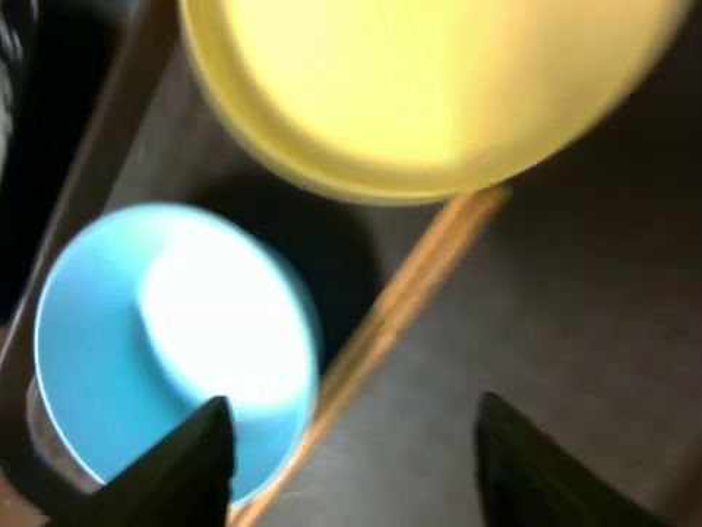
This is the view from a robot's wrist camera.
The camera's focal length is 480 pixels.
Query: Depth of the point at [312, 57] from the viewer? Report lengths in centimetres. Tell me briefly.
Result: The distance between the lens and the point at [312, 57] is 20.2 centimeters.
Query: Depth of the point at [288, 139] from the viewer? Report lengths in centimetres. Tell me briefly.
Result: The distance between the lens and the point at [288, 139] is 20.4 centimeters.
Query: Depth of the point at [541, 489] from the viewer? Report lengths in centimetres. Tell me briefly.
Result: The distance between the lens and the point at [541, 489] is 6.7 centimeters.
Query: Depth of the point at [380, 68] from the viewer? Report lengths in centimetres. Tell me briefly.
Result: The distance between the lens and the point at [380, 68] is 19.6 centimeters.
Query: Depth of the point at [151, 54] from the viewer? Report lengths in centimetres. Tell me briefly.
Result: The distance between the lens and the point at [151, 54] is 21.9 centimeters.
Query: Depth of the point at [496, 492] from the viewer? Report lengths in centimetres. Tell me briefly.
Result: The distance between the lens and the point at [496, 492] is 8.5 centimeters.
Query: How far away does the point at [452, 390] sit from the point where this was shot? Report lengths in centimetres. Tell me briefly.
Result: The camera is separated from the point at [452, 390] by 20.4 centimeters.
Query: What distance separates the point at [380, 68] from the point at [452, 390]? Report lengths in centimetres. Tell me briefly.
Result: The point at [380, 68] and the point at [452, 390] are 13.9 centimeters apart.
